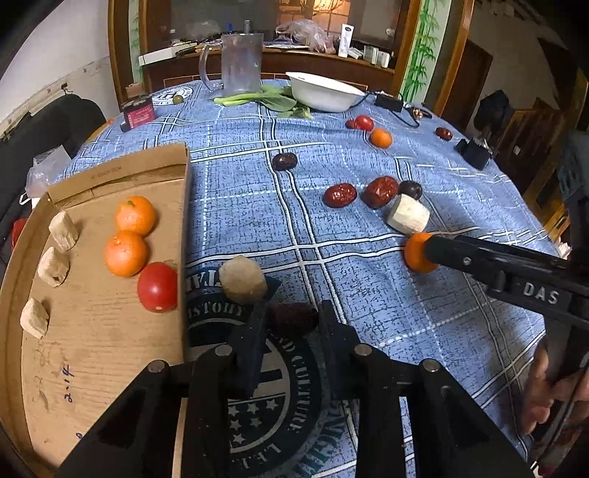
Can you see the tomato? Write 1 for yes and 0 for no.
1

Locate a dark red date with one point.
(293, 319)

